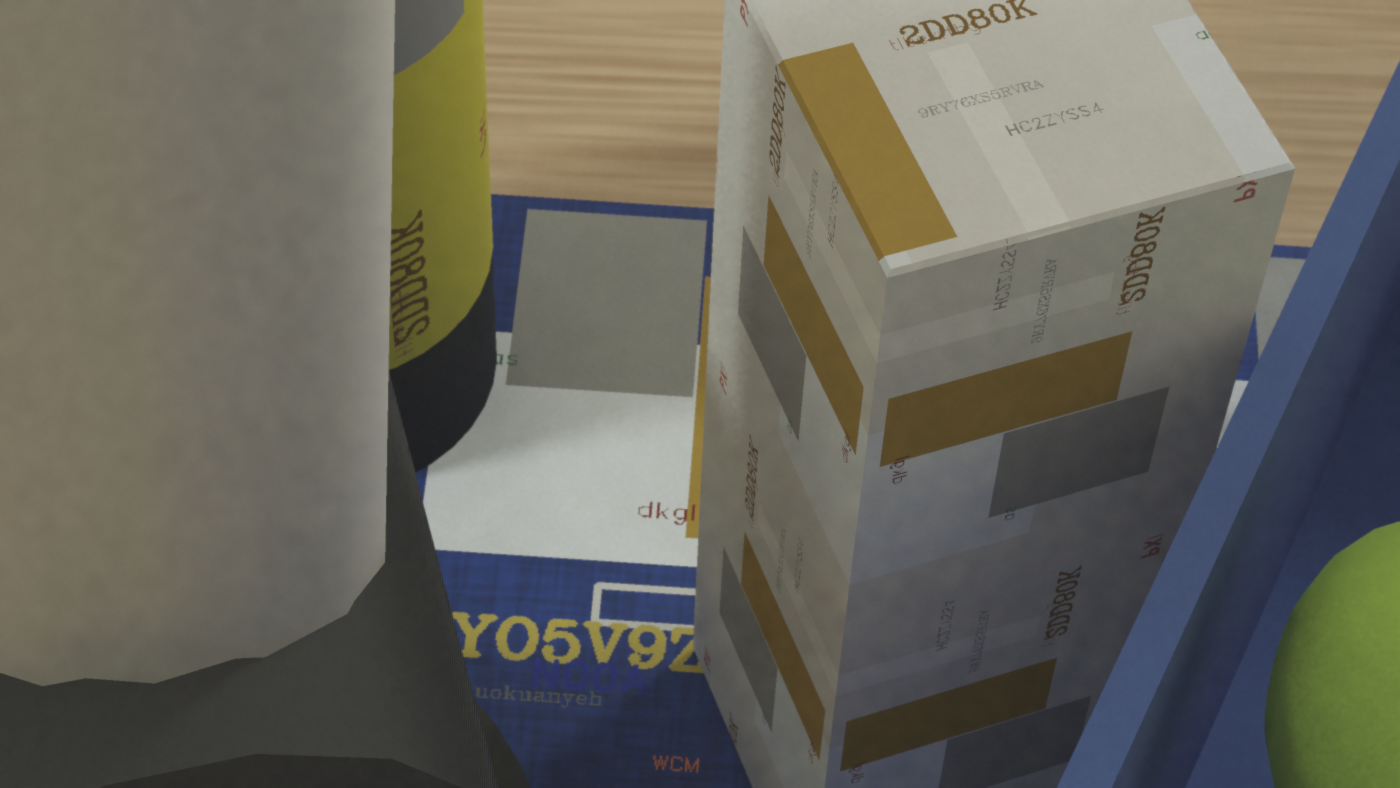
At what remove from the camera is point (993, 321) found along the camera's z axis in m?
0.45

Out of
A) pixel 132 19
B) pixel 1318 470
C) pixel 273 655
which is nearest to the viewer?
pixel 132 19

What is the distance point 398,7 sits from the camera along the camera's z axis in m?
0.55

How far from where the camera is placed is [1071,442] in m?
0.49

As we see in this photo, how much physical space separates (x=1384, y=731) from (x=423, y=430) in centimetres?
27.0

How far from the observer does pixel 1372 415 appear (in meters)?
0.68

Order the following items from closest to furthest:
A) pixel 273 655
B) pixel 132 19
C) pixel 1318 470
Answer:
pixel 132 19, pixel 273 655, pixel 1318 470

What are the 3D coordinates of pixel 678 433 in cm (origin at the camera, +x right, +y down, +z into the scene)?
(-0.5, 0.9, 66.8)

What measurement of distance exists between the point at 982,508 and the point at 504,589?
0.564 feet

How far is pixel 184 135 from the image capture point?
1.149 feet

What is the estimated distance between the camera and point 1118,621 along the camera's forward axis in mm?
544

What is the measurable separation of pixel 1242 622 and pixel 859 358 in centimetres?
15.6

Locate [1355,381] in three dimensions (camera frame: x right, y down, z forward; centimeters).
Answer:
(14.0, -0.3, 64.3)

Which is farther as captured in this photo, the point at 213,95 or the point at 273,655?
the point at 273,655

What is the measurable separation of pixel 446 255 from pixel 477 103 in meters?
0.03

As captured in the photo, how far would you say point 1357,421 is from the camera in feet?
2.22

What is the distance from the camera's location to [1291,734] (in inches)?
17.73

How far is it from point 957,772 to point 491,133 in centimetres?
22.8

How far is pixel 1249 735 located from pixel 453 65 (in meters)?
0.22

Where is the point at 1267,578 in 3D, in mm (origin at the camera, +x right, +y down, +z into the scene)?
(115, 37, 609)

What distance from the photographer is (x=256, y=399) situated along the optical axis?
0.39 metres

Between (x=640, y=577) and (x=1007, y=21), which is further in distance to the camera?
(x=640, y=577)

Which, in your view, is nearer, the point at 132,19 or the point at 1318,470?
the point at 132,19
